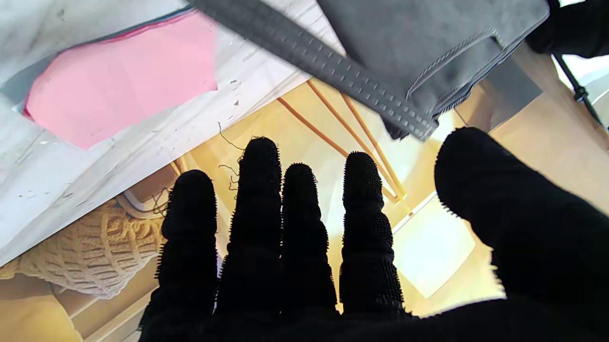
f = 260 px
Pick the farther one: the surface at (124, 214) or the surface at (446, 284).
The surface at (446, 284).
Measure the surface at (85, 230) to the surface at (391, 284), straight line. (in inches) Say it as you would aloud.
Twenty-two inches.
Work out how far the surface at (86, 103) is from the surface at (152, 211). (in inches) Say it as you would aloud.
Thirteen inches.
